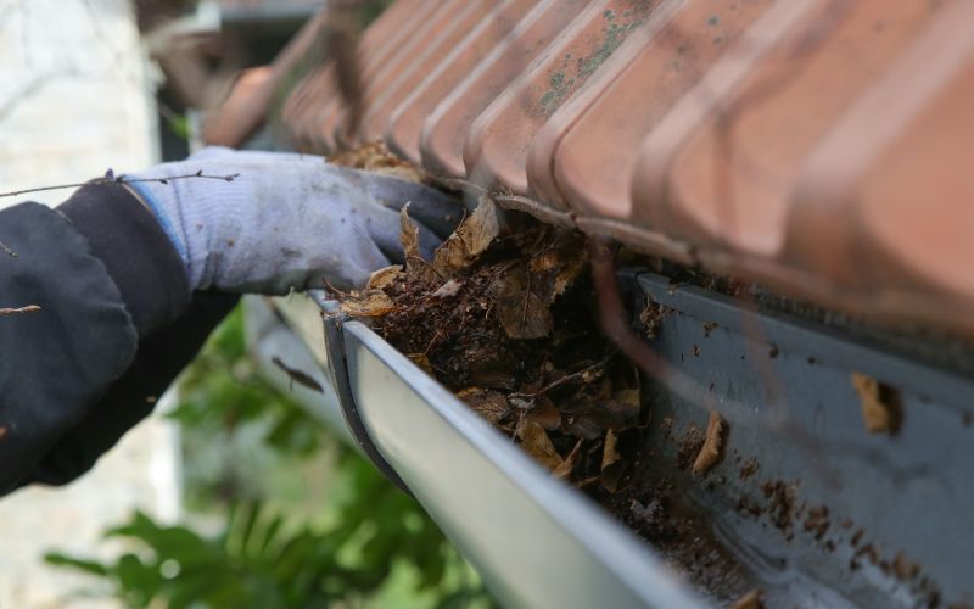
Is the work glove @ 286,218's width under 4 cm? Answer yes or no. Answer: No.
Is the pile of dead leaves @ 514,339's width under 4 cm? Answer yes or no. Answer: No.
